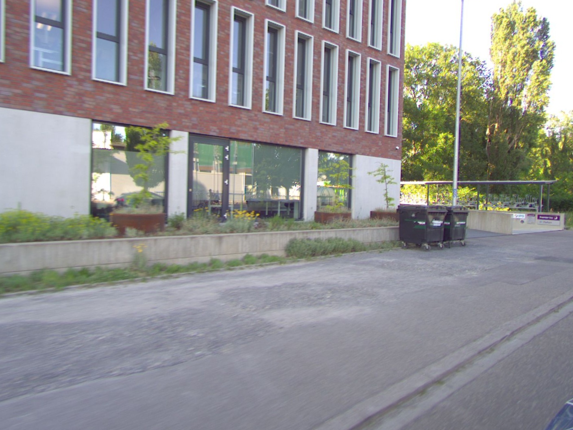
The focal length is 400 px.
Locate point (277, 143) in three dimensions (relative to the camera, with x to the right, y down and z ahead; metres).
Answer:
(-0.31, -2.37, 13.91)

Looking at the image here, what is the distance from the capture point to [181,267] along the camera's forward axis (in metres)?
7.73

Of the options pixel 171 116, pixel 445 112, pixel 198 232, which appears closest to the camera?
pixel 198 232

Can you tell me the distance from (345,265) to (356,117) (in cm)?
899

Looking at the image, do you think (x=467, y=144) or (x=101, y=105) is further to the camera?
(x=467, y=144)

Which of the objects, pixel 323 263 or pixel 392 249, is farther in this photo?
pixel 392 249

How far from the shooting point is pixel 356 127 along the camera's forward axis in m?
16.3

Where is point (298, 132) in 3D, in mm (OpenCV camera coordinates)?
(412, -2795, 14269)

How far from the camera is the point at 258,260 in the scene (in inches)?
358

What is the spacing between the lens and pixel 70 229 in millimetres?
7342

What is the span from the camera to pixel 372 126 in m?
17.4

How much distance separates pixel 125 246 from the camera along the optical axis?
291 inches

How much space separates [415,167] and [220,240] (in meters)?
43.4

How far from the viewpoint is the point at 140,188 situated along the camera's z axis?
28.7 ft

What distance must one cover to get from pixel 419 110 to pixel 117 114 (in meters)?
50.3

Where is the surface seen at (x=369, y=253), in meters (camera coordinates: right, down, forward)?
(2.18, 0.97, 10.84)

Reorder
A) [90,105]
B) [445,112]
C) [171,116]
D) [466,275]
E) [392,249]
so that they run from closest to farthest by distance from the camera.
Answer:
1. [466,275]
2. [90,105]
3. [171,116]
4. [392,249]
5. [445,112]

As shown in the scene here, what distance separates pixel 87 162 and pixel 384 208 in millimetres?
10113

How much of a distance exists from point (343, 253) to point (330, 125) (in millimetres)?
6288

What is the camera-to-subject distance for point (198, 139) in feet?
38.9

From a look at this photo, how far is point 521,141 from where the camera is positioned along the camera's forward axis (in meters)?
56.7

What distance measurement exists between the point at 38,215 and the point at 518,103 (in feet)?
204

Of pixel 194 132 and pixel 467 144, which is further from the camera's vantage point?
pixel 467 144
